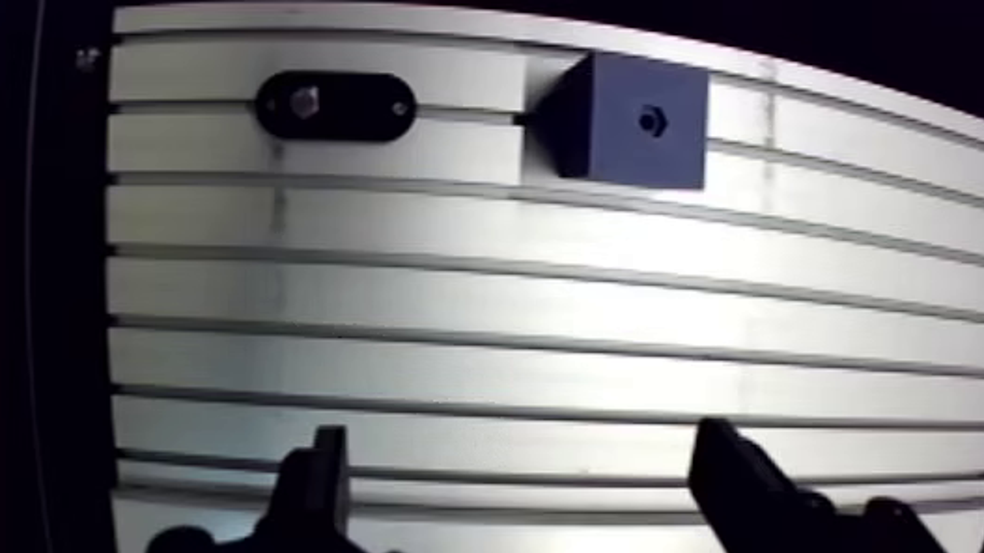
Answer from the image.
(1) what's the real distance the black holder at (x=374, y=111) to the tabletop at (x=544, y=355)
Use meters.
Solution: Approx. 0.200 meters
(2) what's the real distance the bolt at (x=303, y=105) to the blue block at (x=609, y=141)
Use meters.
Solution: Approx. 0.191 meters
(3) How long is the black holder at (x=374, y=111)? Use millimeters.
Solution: Approx. 105 millimeters
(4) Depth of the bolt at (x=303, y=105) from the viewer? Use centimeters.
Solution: Approx. 43.3 centimeters
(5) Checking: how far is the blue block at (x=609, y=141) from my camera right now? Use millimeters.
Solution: Approx. 386 millimeters
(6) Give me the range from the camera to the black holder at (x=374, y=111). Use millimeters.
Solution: Approx. 439 millimeters
